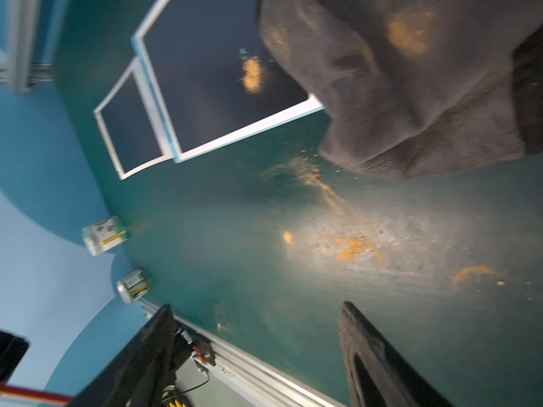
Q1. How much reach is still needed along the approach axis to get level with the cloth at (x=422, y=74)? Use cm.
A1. 10.3 cm

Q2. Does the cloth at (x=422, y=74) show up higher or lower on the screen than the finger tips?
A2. Higher

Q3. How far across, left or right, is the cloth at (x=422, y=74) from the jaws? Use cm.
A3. Right 11.0 cm

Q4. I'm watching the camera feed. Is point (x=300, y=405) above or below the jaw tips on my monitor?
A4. Below

